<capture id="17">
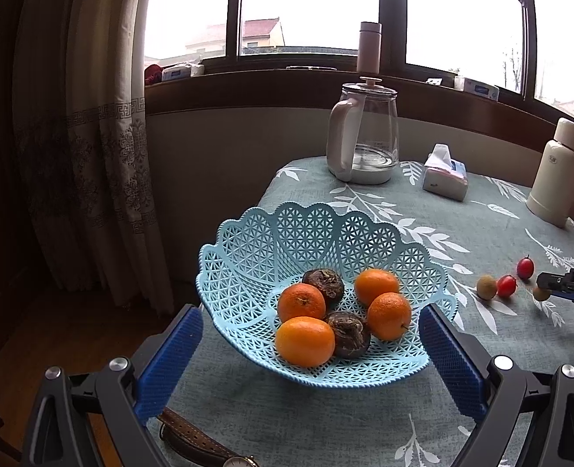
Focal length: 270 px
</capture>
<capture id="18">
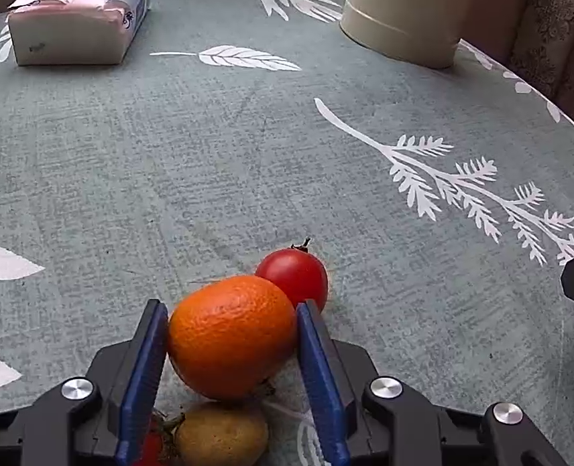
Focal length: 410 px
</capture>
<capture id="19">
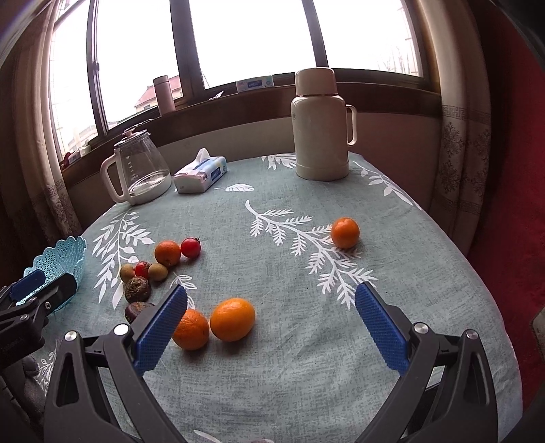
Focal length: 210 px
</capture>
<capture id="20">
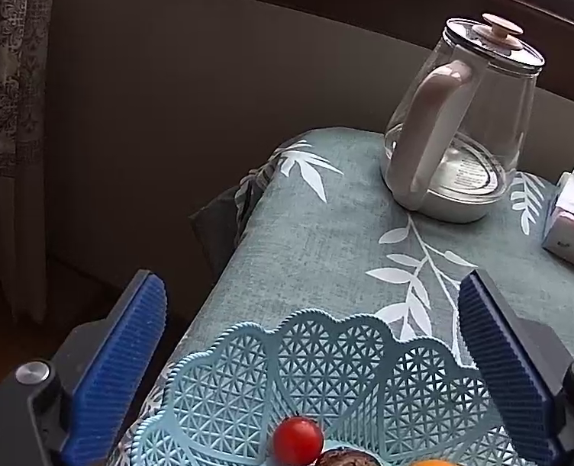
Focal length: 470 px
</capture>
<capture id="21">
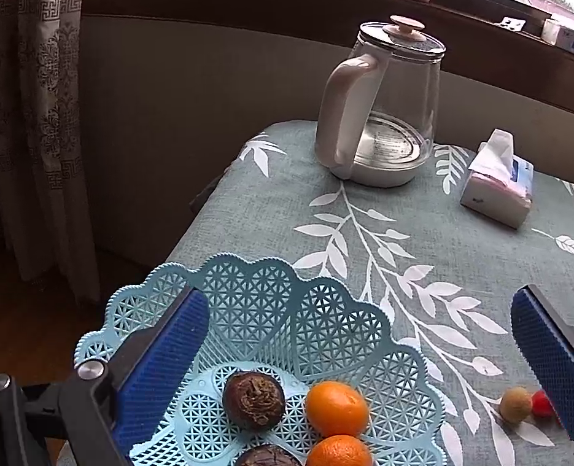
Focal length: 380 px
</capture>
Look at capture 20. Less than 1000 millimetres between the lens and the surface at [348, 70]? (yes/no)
Yes
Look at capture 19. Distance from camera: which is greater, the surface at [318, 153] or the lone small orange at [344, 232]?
The surface at [318, 153]
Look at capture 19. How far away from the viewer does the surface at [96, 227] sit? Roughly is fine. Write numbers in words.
Four hundred fourteen millimetres
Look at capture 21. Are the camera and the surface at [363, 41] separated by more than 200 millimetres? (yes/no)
Yes
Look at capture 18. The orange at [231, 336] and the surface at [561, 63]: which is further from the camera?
The surface at [561, 63]
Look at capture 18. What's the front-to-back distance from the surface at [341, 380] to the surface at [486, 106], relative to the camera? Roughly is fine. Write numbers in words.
Two hundred thirty-five millimetres
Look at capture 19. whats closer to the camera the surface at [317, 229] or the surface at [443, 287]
The surface at [443, 287]
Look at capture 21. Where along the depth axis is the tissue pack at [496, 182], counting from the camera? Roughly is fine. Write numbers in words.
Four hundred twenty-one millimetres
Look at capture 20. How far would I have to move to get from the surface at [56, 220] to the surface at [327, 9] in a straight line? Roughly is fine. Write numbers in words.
Eight hundred nine millimetres
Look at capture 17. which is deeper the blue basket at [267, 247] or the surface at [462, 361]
The blue basket at [267, 247]
